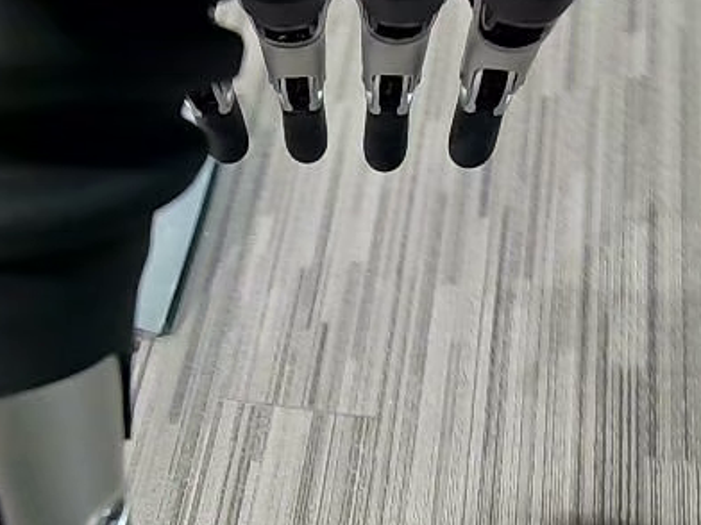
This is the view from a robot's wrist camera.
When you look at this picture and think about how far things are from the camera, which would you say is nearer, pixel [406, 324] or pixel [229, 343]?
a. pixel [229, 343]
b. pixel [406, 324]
b
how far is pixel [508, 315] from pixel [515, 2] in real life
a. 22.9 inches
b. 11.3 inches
a
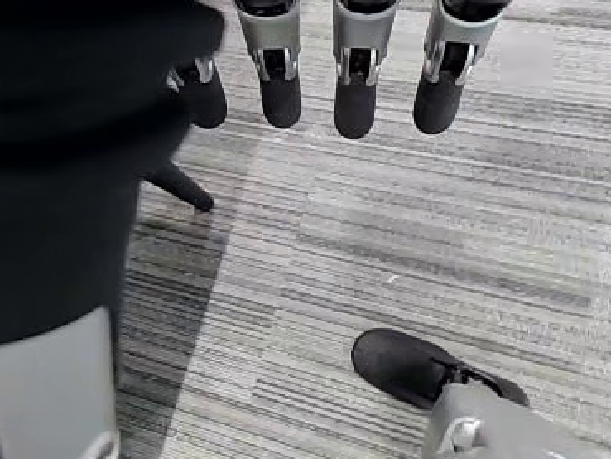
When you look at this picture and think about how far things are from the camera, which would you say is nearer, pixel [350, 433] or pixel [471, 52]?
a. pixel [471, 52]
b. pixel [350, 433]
a
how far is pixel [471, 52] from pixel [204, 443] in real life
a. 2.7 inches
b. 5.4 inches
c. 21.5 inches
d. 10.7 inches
c
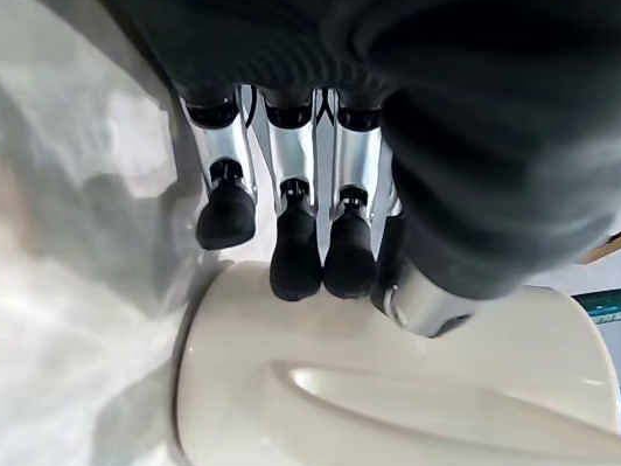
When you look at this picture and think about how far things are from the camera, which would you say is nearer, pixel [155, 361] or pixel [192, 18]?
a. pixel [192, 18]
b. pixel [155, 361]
a
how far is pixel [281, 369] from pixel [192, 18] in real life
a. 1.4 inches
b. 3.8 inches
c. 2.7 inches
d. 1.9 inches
b
